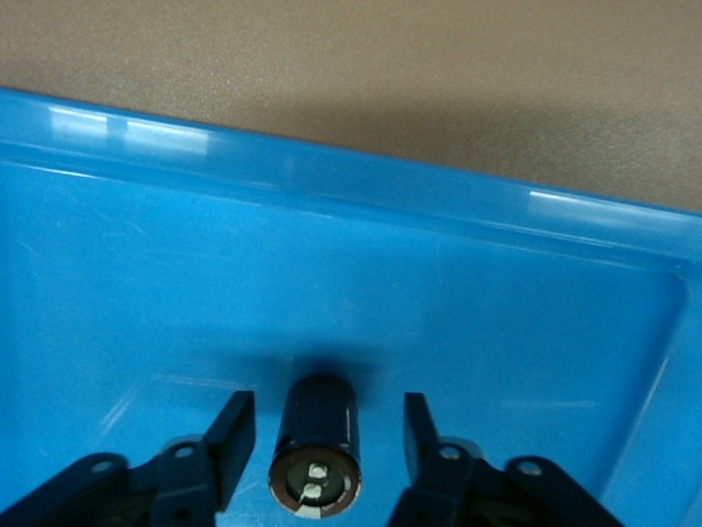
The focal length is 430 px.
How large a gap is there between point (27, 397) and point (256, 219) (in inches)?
4.75

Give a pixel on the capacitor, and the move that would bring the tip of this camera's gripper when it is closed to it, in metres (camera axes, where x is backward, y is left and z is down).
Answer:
(318, 446), offset (0.030, 0.001, -0.006)

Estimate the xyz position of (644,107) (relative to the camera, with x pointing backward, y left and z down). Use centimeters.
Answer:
(-14.4, -9.9, -5.5)

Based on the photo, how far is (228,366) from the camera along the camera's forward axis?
16.9 cm

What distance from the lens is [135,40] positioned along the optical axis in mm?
133

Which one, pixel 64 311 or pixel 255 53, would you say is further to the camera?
pixel 64 311

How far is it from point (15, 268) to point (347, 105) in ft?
0.44

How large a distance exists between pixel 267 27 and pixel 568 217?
4.32 inches

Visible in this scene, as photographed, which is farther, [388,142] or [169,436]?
[169,436]

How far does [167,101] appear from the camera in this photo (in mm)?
139

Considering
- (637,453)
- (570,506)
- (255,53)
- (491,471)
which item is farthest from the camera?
(637,453)

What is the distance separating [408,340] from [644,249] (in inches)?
3.35

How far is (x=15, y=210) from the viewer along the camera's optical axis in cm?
14.7

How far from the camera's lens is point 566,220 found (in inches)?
4.92

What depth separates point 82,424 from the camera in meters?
0.17

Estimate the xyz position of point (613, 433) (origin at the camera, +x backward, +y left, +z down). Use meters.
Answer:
(-0.184, -0.113, 0.072)

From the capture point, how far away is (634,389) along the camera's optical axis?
17.7 cm

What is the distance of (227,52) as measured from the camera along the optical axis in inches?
5.32
